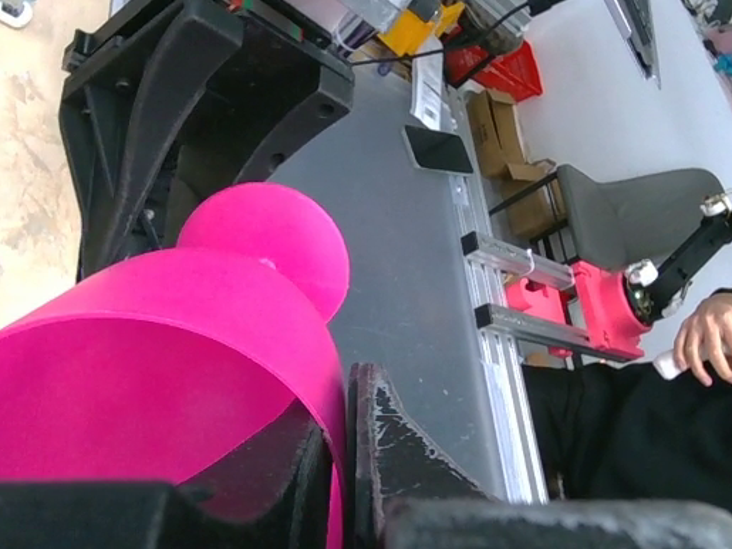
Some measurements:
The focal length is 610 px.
<question>Range to pixel [132, 519]? Answer in a sentence.</question>
<answer>From the look of it, pixel [132, 519] is 0.034 m from the camera.</answer>
<question>Range to pixel [240, 451]? Answer in a sentence.</question>
<answer>From the look of it, pixel [240, 451] is 0.094 m from the camera.</answer>
<question>Range to pixel [435, 272]? Answer in a sentence.</question>
<answer>From the look of it, pixel [435, 272] is 0.807 m from the camera.</answer>
<question>Range to pixel [523, 222]? Answer in a sentence.</question>
<answer>From the look of it, pixel [523, 222] is 2.517 m from the camera.</answer>
<question>Range to pixel [591, 343]? Answer in a sentence.</question>
<answer>From the look of it, pixel [591, 343] is 0.970 m from the camera.</answer>
